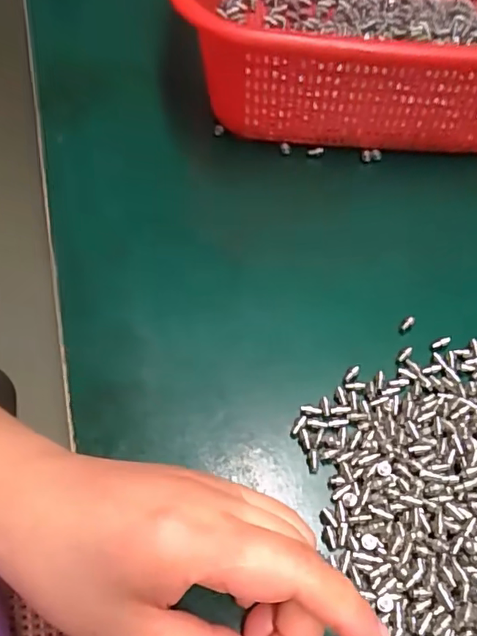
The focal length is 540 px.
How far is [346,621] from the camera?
15.2cm

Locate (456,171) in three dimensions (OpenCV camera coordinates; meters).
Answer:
(0.142, -0.087, 0.366)

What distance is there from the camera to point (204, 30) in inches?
12.44

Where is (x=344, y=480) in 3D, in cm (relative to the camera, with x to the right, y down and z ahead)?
(4.8, 7.5, 22.7)

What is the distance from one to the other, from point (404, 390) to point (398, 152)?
17.6cm

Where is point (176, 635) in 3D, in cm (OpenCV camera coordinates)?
(-2.1, 10.9, 16.6)

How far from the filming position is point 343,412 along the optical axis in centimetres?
24.9

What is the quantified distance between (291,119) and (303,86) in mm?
25

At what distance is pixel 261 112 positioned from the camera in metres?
0.352

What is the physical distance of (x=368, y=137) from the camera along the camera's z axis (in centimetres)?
36.2

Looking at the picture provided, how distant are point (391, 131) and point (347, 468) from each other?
220 mm

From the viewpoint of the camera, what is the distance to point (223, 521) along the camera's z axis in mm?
162

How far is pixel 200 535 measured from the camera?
0.520 ft

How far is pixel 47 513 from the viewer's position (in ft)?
0.570

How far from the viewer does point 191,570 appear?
153 mm
